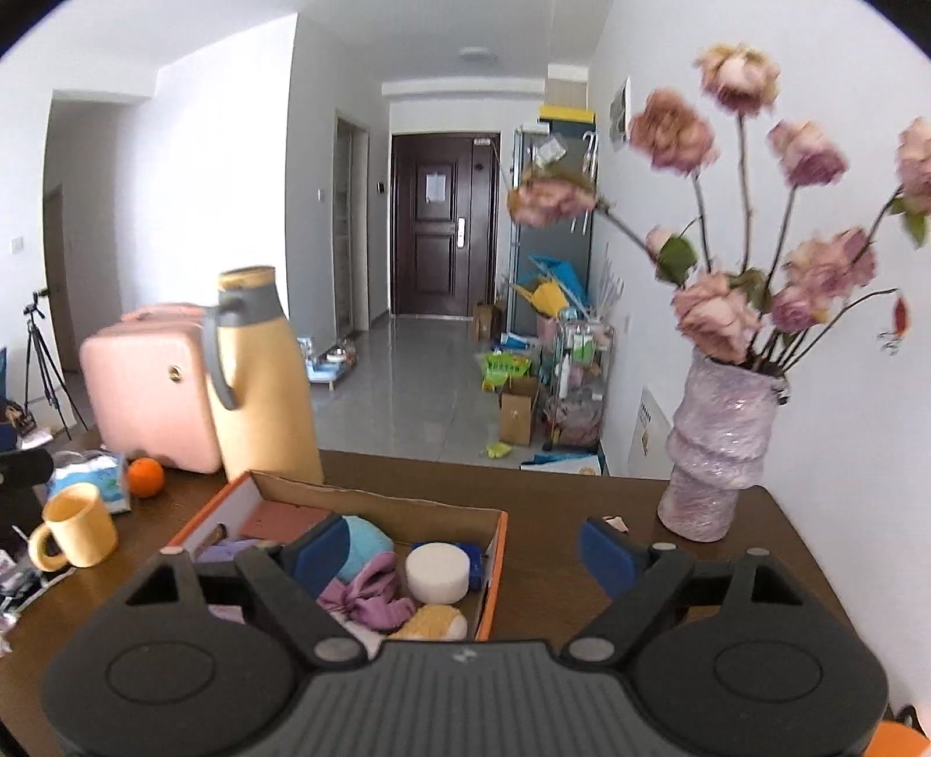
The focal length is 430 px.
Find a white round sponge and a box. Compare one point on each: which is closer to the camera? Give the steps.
White round sponge: at (437, 569), depth ≈ 38.6 cm
Box: at (518, 392), depth ≈ 224.8 cm
Compare the depths: 38.6 < 224.8
Closer: white round sponge
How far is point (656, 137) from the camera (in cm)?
26.6
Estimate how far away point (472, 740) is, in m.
0.04
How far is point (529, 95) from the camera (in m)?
3.52
